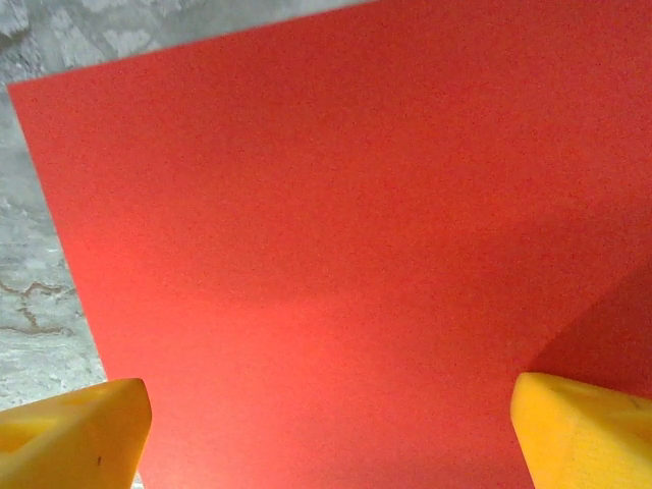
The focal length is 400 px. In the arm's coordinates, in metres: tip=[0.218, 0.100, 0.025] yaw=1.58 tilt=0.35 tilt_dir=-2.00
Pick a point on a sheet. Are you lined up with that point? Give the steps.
Sheet: pixel (326, 224)
Spot straight below the gripper: (347, 363)
Gap right in the picture: about -0.005 m
Gap up in the picture: about 0.038 m
Picture right, in the arm's axes = (cos(yaw), sin(yaw)) = (cos(1.58), sin(1.58)) = (-0.009, 1.000)
Picture up, in the arm's axes = (-sin(yaw), cos(yaw)) = (-1.000, -0.009)
Move = gap right * picture right + gap up * picture up = -0.005 * (-0.009, 1.000) + 0.038 * (-1.000, -0.009) = (-0.038, -0.005) m
Goal = tip + move = (0.218, 0.100) + (-0.038, -0.005) = (0.180, 0.095) m
Distance to move = sqrt((-0.038)^2 + (-0.005)^2) = 0.038 m
Lined up (within 0.02 m)? 0.038 >= 0.02, so no
